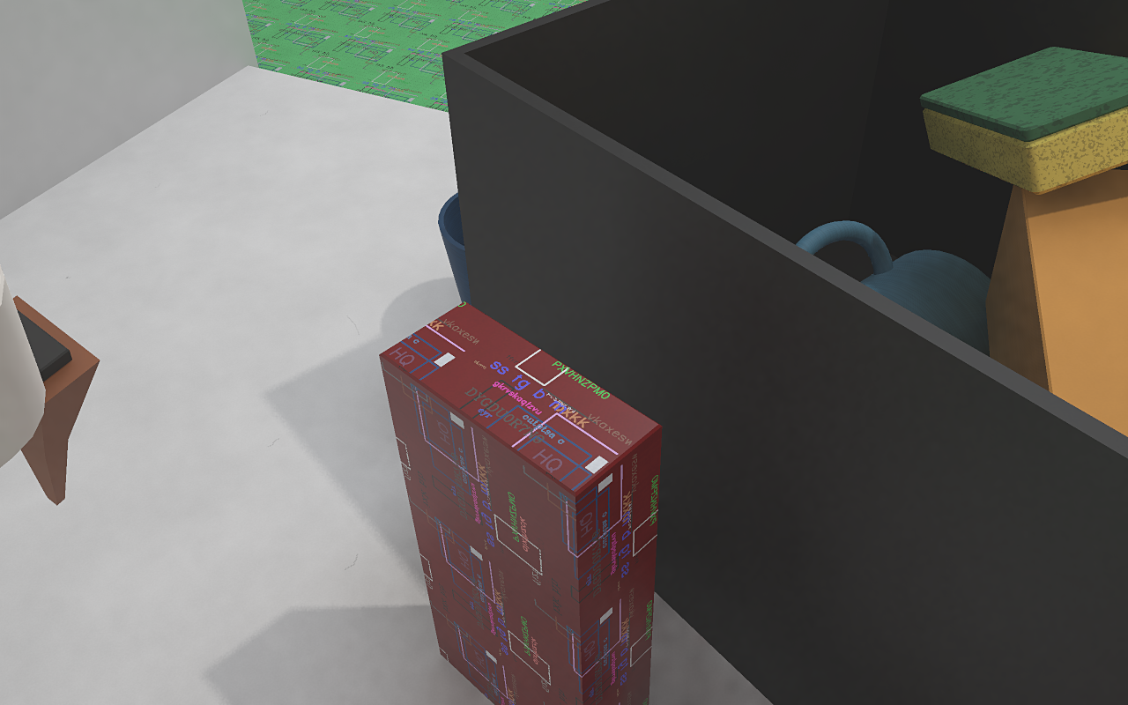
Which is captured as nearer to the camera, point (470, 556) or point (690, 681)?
point (470, 556)

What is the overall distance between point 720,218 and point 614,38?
0.573ft

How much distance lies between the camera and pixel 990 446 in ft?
0.873

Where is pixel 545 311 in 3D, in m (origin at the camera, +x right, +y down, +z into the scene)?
(-0.008, -0.018, 0.435)

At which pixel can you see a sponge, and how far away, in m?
(1035,118), 0.399 m

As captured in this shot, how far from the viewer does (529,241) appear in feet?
1.371

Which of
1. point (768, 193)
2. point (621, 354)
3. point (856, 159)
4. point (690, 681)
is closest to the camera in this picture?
point (621, 354)

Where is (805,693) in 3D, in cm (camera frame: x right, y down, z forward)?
(9.6, 13.6, 40.1)

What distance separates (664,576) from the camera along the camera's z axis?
0.457m

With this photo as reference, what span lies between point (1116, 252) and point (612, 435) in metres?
0.230

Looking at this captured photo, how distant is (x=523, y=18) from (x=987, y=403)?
2381 millimetres

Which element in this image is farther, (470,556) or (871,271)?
(871,271)

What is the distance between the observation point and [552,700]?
1.236 ft

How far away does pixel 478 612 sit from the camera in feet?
1.270

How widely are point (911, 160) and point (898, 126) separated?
0.022 m

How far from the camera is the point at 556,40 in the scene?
43.3cm

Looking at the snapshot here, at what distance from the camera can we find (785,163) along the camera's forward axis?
0.592 m

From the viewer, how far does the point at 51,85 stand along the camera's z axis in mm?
732
